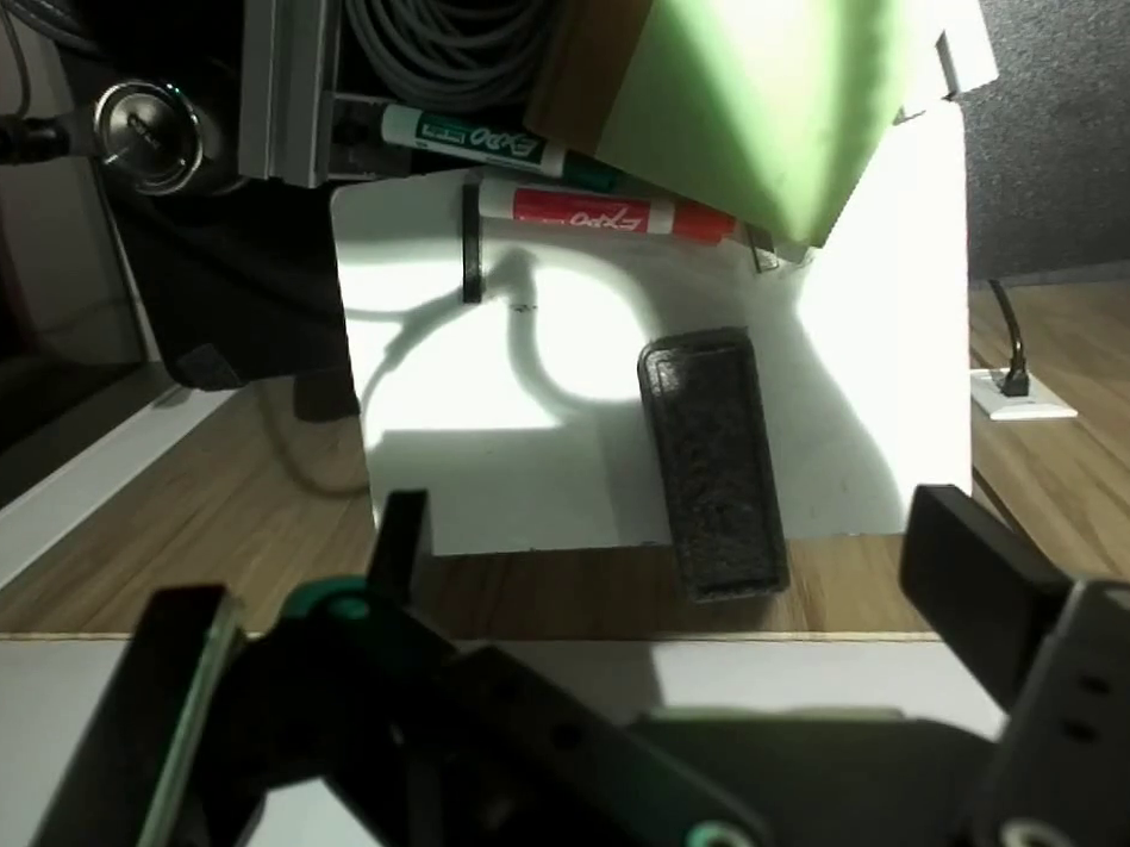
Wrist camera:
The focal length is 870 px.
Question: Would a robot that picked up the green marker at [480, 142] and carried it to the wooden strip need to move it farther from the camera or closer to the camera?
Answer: farther

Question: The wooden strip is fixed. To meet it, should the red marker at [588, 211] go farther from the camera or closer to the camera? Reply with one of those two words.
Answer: farther

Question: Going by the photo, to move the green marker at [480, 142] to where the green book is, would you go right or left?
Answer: right

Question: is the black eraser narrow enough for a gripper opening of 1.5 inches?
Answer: no

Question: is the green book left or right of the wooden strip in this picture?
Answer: right

